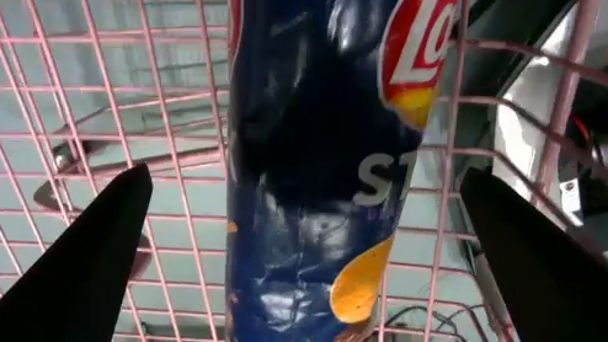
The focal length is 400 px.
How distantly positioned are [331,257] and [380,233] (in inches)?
0.71

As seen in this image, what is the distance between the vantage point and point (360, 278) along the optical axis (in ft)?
0.453

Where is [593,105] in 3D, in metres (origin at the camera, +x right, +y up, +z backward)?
(0.405, 0.091, -0.588)

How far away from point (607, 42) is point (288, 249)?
593mm

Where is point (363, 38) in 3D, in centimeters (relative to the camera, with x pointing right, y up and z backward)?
(1.5, 3.3, -10.4)

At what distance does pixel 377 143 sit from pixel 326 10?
0.039 metres

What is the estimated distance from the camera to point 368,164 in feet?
0.392

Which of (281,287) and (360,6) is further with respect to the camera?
(281,287)

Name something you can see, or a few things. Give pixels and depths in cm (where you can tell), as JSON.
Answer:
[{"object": "pink cart", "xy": [21, 105]}, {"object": "blue chip can", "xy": [304, 215], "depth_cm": 12.5}]

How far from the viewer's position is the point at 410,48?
10.8 centimetres

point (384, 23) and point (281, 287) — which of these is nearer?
point (384, 23)

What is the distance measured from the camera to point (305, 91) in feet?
0.362

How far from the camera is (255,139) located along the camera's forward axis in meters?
0.121

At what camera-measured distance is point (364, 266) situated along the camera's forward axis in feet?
0.447

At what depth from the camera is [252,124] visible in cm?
12.0

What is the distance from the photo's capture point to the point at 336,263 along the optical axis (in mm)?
132
